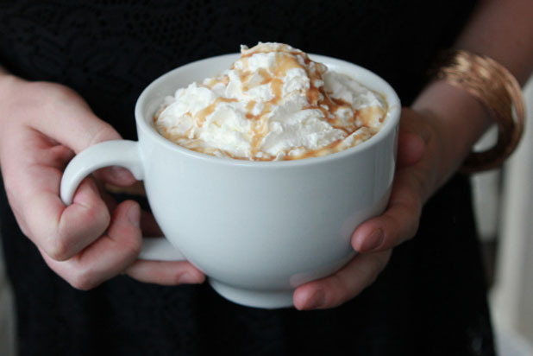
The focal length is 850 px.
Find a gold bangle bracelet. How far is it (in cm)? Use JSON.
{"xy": [491, 98], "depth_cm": 46.6}
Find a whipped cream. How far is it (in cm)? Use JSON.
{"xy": [272, 108], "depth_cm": 34.7}
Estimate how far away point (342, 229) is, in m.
0.347
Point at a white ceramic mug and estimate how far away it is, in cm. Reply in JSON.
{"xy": [250, 197], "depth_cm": 32.5}
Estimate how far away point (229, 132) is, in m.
0.343
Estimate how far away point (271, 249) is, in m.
0.342
